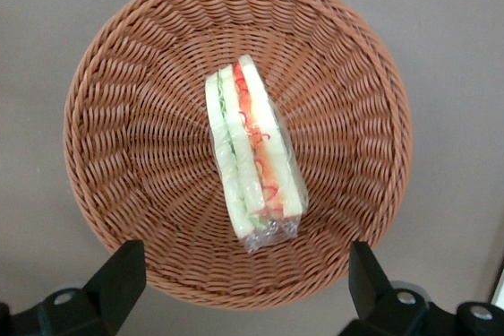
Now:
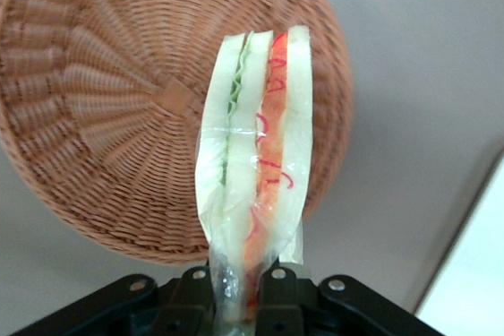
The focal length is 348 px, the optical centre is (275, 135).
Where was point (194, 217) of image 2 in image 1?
[256, 259]
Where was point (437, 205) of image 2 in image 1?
[485, 226]
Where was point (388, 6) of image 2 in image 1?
[424, 49]
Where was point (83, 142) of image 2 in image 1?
[146, 193]
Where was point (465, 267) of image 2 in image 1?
out of view
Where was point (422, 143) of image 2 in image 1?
[465, 168]
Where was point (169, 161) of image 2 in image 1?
hidden
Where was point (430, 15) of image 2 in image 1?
[460, 54]
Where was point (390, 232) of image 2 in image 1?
[444, 257]
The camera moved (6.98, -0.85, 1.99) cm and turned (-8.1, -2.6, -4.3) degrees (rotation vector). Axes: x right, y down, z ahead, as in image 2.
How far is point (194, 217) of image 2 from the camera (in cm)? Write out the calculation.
Match in image 1: (256, 259)
Lens distortion: small
Without the rotation = (256, 259) rotated by (8.1, 2.6, 4.3) degrees = (265, 205)
Shift in x = 265 - 194 = 71 px
Pixels from centre = 265 - 275 = -10 px
Depth = (focal length · move right - pixels from centre · move ahead) / shift = (348 · 6.98 - (-10) · 1.99) / 71 = (2429.04 - (-19.9)) / 71 = 2448.94 / 71 = 34.5 cm
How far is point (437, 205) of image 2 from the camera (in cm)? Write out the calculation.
Match in image 1: (485, 226)
Lens distortion: small
Without the rotation = (485, 226) rotated by (8.1, 2.6, 4.3) degrees = (495, 193)
Shift in x = 495 - 437 = 58 px
Pixels from centre = 495 - 275 = 220 px
Depth = (focal length · move right - pixels from centre · move ahead) / shift = (348 · 6.98 - 220 · 1.99) / 58 = (2429.04 - 437.8) / 58 = 1991.24 / 58 = 34.3 cm
